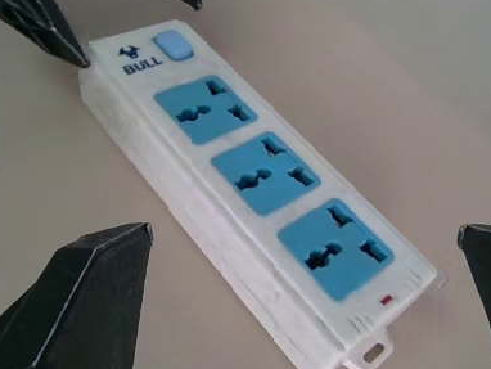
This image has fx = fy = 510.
The real width of the power strip is roughly 6.5 cm.
Lengthwise, the power strip comes in at around 18.7 cm.
